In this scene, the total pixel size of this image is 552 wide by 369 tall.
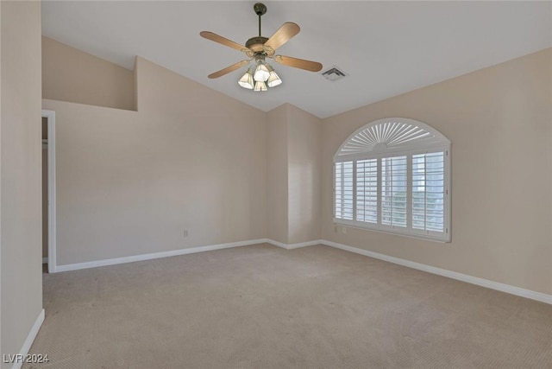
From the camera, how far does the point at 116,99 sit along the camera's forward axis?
4.94 meters

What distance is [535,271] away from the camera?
3023 millimetres

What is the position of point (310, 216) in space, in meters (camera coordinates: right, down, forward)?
(0.72, 0.66, 5.71)

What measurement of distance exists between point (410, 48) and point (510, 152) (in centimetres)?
167

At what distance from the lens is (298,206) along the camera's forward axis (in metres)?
5.52

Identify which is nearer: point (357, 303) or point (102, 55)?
point (357, 303)

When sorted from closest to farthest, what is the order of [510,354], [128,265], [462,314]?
[510,354] < [462,314] < [128,265]

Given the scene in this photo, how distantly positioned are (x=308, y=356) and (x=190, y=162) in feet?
12.9

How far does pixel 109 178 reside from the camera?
4.40m

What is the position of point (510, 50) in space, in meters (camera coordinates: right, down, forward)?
(2.59, -1.48, 3.05)

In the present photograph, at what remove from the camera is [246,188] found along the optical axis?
18.9ft

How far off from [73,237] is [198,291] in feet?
7.65

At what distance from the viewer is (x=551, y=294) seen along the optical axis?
2.91 metres

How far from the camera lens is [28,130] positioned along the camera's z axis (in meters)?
2.24

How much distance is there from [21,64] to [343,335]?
329 centimetres

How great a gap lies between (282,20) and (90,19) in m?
2.72

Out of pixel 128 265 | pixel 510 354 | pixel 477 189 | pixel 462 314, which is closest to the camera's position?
pixel 510 354

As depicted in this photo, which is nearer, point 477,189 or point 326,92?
point 477,189

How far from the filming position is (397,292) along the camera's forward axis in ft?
10.6

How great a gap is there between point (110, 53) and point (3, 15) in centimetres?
329

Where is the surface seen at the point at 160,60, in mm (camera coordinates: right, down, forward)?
(-1945, -2084, 4660)

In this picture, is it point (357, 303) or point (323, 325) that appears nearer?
point (323, 325)

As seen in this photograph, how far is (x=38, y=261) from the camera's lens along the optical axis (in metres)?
2.48
